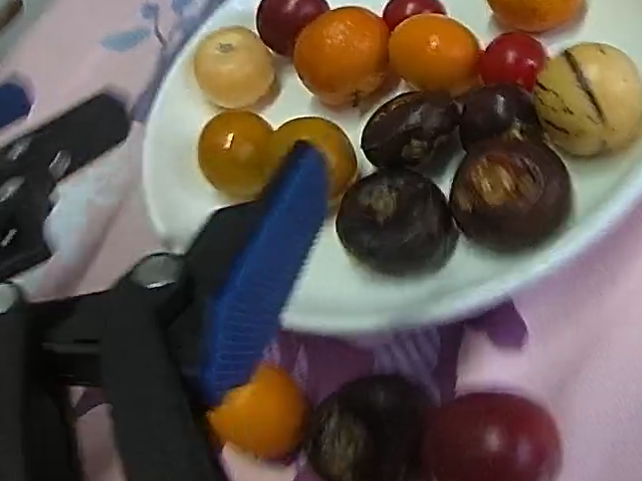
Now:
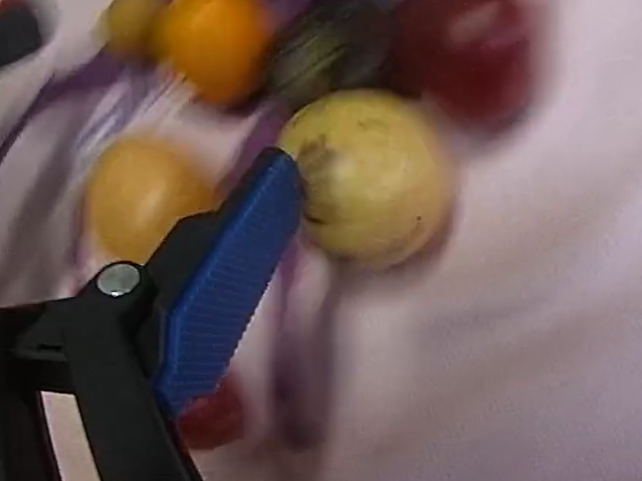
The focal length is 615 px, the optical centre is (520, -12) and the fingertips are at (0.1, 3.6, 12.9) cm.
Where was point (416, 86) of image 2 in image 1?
out of view
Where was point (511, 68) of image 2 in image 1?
[526, 476]
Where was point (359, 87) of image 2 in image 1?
out of view
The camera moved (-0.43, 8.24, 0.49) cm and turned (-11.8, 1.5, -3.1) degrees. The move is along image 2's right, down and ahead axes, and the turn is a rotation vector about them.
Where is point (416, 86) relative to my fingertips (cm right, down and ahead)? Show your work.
Match in image 1: out of view, so can't triangulate
Depth by eye ≈ 14.7 cm
Right of the camera = (x - centre x) * depth / focal length = (416 - 520) * 14.7 / 615 = -2.5 cm
Down from the camera = (y - centre y) * depth / focal length = (86 - (-12)) * 14.7 / 615 = 2.3 cm
Offset = (right, down, depth) - fingertips = (-2.5, 2.3, 14.7) - (0.1, 3.6, 12.9) = (-2.6, -1.3, 1.8) cm
Between the fingers? no
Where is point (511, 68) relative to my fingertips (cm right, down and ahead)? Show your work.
Match in image 1: (526, 476)
Lens distortion: too large to triangulate
Depth by eye ≈ 13.9 cm
Right of the camera = (x - centre x) * depth / focal length = (511 - 520) * 13.9 / 615 = -0.2 cm
Down from the camera = (y - centre y) * depth / focal length = (68 - (-12)) * 13.9 / 615 = 1.8 cm
Offset = (right, down, depth) - fingertips = (-0.2, 1.8, 13.9) - (0.1, 3.6, 12.9) = (-0.3, -1.8, 1.0) cm
Between the fingers? maybe
